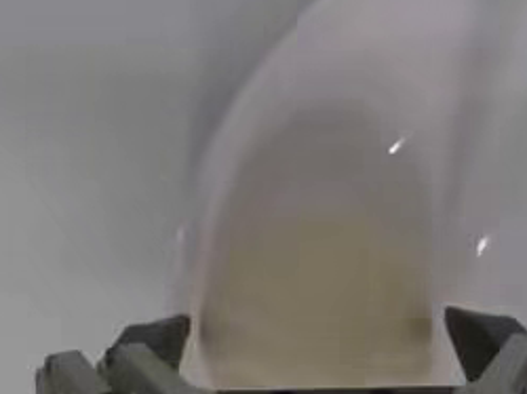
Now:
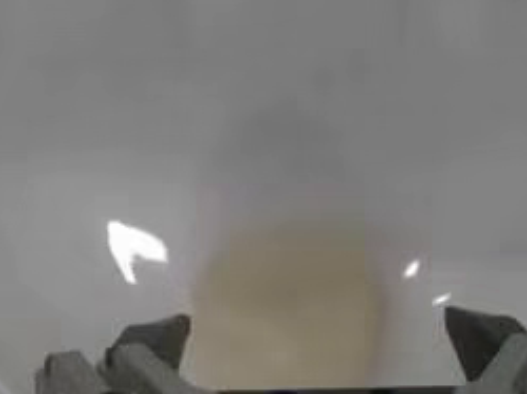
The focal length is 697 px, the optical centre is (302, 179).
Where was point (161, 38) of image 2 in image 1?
[464, 228]
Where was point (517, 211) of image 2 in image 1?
out of view
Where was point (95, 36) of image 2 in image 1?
[391, 218]
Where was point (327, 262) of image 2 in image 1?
out of view
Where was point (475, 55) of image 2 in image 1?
out of view
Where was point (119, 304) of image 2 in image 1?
out of view
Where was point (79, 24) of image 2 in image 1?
[375, 203]
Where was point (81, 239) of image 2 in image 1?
out of view
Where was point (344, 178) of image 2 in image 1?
out of view
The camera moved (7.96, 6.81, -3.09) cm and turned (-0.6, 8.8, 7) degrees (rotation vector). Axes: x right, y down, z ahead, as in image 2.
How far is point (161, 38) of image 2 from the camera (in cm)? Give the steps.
Match in image 1: (464, 228)
Lens distortion: small
Without the rotation = (464, 228) rotated by (0.6, -8.8, -7) degrees = (359, 206)
Disparity in x = 359 − 161 = 198 px
Pixels from centre = 359 − 302 = 57 px
Depth = (focal length × move right − pixels from centre × move ahead) / disparity = (697 × 7.96 − 57 × (-3.09)) / 198 = (5548.12 − (-176.13)) / 198 = 5724.25 / 198 = 28.9 cm
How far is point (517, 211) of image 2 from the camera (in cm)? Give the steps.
Match in image 1: out of view, so can't triangulate
Depth by eye ≈ 29.9 cm
